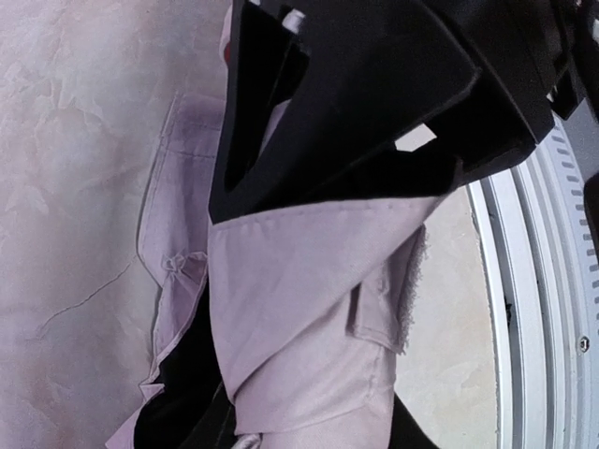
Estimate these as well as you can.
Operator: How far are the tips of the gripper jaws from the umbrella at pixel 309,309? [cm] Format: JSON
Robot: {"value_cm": 4.7}
